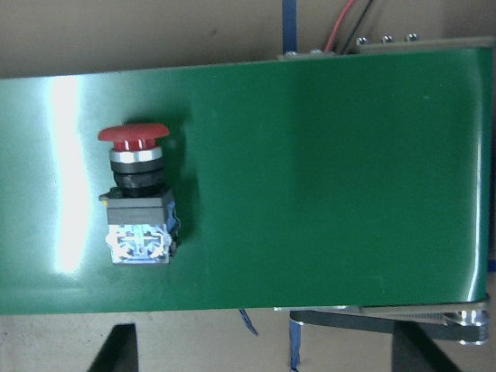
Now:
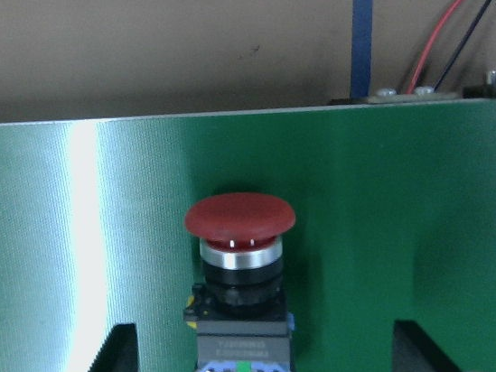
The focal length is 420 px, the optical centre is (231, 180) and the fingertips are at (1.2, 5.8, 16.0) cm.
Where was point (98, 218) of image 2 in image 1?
[70, 140]
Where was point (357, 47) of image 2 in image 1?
[286, 29]
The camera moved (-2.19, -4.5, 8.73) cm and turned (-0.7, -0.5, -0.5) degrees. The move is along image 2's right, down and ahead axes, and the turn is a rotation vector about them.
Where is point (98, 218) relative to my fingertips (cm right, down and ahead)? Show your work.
In image 1: (70, 140)
Lens distortion: small
Corrected for the turn = (70, 140) rotated by (0.7, 0.5, 0.5) degrees = (74, 134)
Shift in y = 134 - 218 = -84 px
Pixels from centre = 134 - 180 = -46 px
Depth = (focal length × move down - pixels from centre × move ahead) / shift = (420 × (-4.5) - (-46) × 8.73) / (-84) = (-1890 - (-401.58)) / (-84) = -1488.42 / (-84) = 17.7 cm
Right of the camera = (x - centre x) × depth / focal length = (98 - 231) × 17.7 / 420 = -5.6 cm
Down from the camera = (y - centre y) × depth / focal length = (218 - 180) × 17.7 / 420 = 1.6 cm
Offset = (right, down, depth) - fingertips = (-5.6, 1.6, 17.7) - (1.2, 5.8, 16.0) = (-6.8, -4.2, 1.7) cm
Between the fingers? no
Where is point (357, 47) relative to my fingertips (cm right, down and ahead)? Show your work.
In image 1: (286, 29)
Lens distortion: small
Corrected for the turn = (286, 29) rotated by (0.7, 0.5, 0.5) degrees = (291, 23)
Shift in x = 291 - 357 = -66 px
Pixels from centre = 291 - 231 = 60 px
Depth = (focal length × move right - pixels from centre × move ahead) / shift = (420 × (-2.19) - 60 × 8.73) / (-66) = (-919.8 - 523.8) / (-66) = -1443.6 / (-66) = 21.9 cm
Right of the camera = (x - centre x) × depth / focal length = (357 - 231) × 21.9 / 420 = 6.6 cm
Down from the camera = (y - centre y) × depth / focal length = (47 - 180) × 21.9 / 420 = -6.9 cm
Offset = (right, down, depth) - fingertips = (6.6, -6.9, 21.9) - (1.2, 5.8, 16.0) = (5.4, -12.7, 5.9) cm
Between the fingers? no
